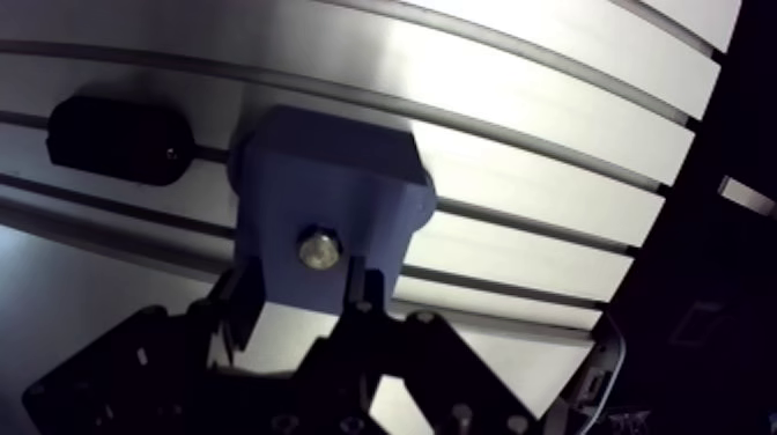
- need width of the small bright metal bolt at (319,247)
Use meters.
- Best guess: 0.016 meters.
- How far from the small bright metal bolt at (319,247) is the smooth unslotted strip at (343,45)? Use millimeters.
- Around 106 millimeters.
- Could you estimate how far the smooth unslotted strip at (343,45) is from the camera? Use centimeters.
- That's 21.3 centimeters.
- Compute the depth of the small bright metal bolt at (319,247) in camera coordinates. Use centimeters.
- The depth is 18.2 centimeters.
